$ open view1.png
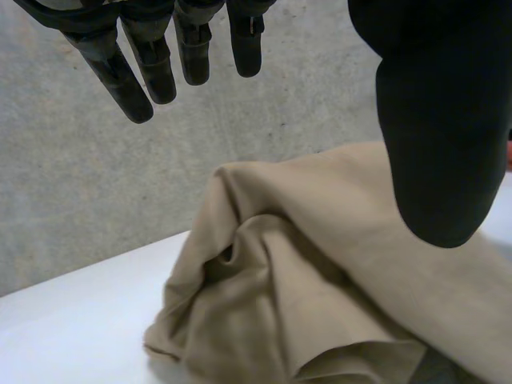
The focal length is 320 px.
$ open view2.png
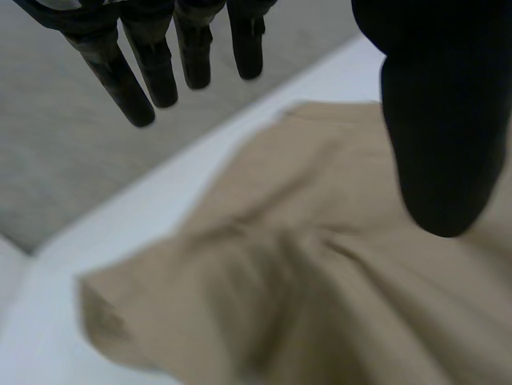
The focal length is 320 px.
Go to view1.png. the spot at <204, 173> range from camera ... 70cm
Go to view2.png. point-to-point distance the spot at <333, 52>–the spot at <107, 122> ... 55cm
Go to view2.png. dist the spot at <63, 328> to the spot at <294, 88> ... 63cm
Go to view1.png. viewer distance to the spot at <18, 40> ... 54cm
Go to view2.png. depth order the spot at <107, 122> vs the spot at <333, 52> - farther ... The spot at <333, 52>
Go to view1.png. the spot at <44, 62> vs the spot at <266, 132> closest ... The spot at <44, 62>
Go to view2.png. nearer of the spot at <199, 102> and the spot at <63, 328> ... The spot at <63, 328>
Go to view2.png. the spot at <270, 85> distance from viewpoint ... 74cm
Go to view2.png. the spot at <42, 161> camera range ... 61cm
